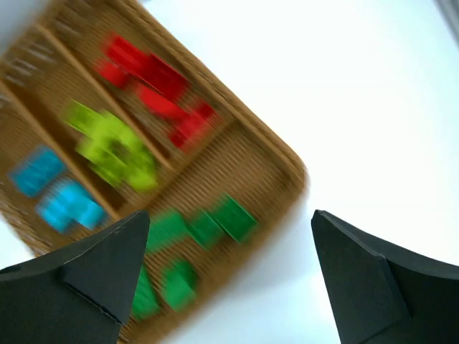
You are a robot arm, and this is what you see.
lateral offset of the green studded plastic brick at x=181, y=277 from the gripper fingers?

Left: 55 millimetres.

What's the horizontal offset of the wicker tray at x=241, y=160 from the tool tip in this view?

Right: 12 millimetres.

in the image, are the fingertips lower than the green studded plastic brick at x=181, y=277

No.

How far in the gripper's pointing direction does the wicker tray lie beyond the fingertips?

158 millimetres.

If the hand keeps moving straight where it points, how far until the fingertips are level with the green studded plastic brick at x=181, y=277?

36 millimetres.

